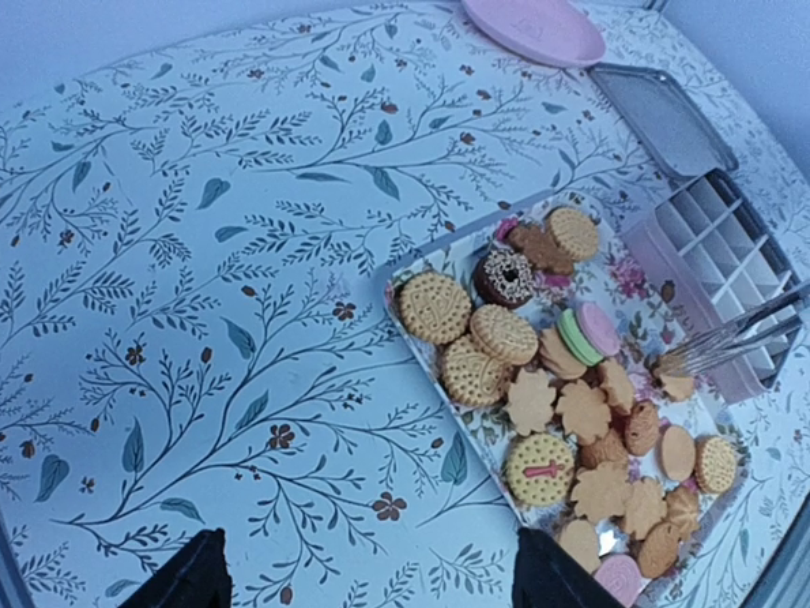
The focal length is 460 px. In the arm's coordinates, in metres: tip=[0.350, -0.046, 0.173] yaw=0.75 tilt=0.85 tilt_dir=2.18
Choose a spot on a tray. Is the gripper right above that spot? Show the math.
Tray: at (407, 327)
Spot straight below the gripper: (324, 524)
Error right in the image ≈ 0.049 m
Error up in the image ≈ 0.120 m
Image right, in the arm's axes = (cos(yaw), sin(yaw)) = (cos(0.75), sin(0.75)) = (0.732, 0.682)
Image up, in the arm's axes = (-sin(yaw), cos(yaw)) = (-0.682, 0.732)
Move = error right * image right + error up * image up = 0.049 * (0.732, 0.682) + 0.120 * (-0.682, 0.732) = (-0.046, 0.121) m
New position = tip + move = (0.350, -0.046) + (-0.046, 0.121) = (0.304, 0.075) m
Length of the move = sqrt((-0.046)^2 + 0.121^2) = 0.129 m
Lined up (within 0.02 m)? 0.129 >= 0.02, so no
